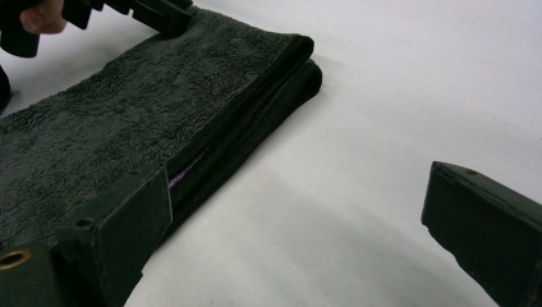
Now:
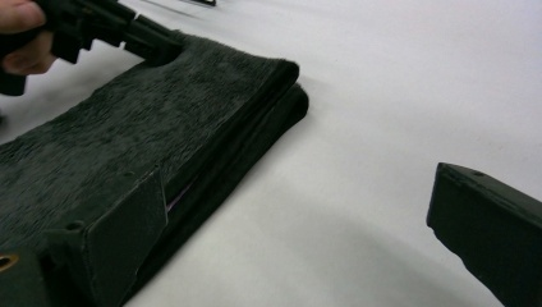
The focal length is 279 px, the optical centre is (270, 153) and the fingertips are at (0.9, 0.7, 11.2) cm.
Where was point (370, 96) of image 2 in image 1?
[383, 76]
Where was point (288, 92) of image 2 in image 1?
[302, 67]
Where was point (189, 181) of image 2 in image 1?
[201, 150]
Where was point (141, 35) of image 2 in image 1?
[151, 3]
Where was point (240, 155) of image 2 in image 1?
[253, 127]
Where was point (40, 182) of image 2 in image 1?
[54, 148]
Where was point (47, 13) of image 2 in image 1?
out of view
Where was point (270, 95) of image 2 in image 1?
[283, 69]
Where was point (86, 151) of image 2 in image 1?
[99, 120]
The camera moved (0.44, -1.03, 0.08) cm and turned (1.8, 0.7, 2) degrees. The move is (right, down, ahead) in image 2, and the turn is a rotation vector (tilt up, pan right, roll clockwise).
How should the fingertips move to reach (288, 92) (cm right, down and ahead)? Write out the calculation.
In image 1: (302, 67)
Lens distortion: small
Without the rotation = (302, 67) rotated by (-1.8, -0.7, -2) degrees = (295, 76)
Shift in y = 76 - 92 = -16 px
Pixels from centre = 76 - 153 = -77 px
Depth = (focal length * move down - pixels from centre * move ahead) / shift = (279 * (-1.03) - (-77) * 0.08) / (-16) = (-287.37 - (-6.16)) / (-16) = -281.21 / (-16) = 17.6 cm
Right of the camera = (x - centre x) * depth / focal length = (288 - 270) * 17.6 / 279 = 1.1 cm
Down from the camera = (y - centre y) * depth / focal length = (92 - 153) * 17.6 / 279 = -3.8 cm
Offset = (right, down, depth) - fingertips = (1.1, -3.8, 17.6) - (0.9, 0.7, 11.2) = (0.2, -4.5, 6.4) cm
Between the fingers? no
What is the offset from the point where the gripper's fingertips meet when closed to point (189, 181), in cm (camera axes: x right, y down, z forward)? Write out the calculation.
In image 1: (201, 150)
Lens distortion: small
Without the rotation = (201, 150) rotated by (-1.8, -0.7, -2) degrees = (197, 161)
Shift in y = 161 - 181 = -20 px
Pixels from centre = 161 - 153 = 8 px
Depth = (focal length * move down - pixels from centre * move ahead) / shift = (279 * (-1.03) - 8 * 0.08) / (-20) = (-287.37 - 0.64) / (-20) = -288.01 / (-20) = 14.4 cm
Right of the camera = (x - centre x) * depth / focal length = (189 - 270) * 14.4 / 279 = -4.2 cm
Down from the camera = (y - centre y) * depth / focal length = (181 - 153) * 14.4 / 279 = 1.4 cm
Offset = (right, down, depth) - fingertips = (-4.2, 1.4, 14.4) - (0.9, 0.7, 11.2) = (-5.1, 0.7, 3.2) cm
Between the fingers? no
